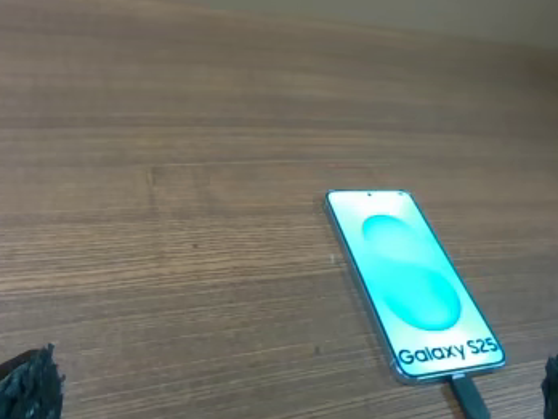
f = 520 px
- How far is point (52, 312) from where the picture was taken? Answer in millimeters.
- About 262 mm.
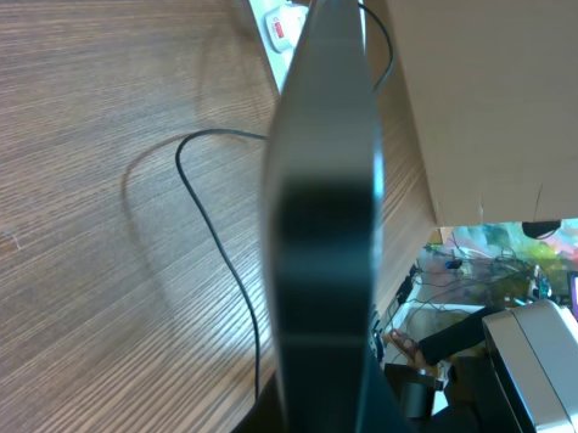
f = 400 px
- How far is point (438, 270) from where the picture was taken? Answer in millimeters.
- About 2381 mm.
